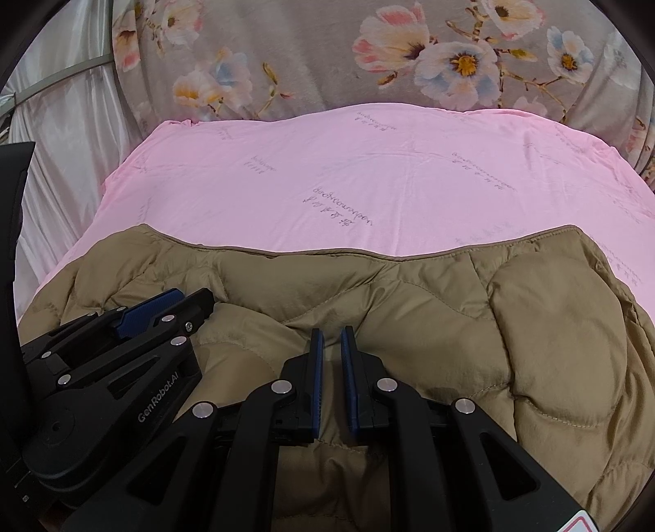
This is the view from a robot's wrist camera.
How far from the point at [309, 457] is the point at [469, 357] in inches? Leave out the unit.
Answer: 3
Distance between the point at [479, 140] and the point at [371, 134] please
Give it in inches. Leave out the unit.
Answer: 8
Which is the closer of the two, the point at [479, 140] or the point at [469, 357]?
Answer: point at [469, 357]
